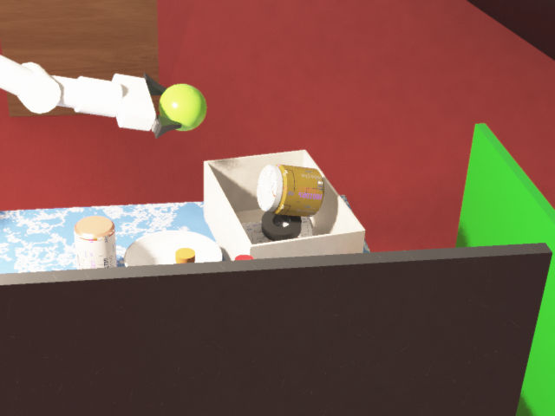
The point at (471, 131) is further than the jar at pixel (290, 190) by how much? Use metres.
I'd say 2.56 m.
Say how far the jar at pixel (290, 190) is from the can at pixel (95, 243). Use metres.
0.34 m or so.
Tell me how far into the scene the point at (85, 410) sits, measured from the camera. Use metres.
Depth: 1.01 m.
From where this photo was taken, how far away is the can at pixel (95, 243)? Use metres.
It's roughly 1.51 m from the lens.
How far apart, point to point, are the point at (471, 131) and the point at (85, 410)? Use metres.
Straight line: 3.37 m.
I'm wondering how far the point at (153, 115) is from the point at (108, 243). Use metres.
Estimated: 0.23 m.
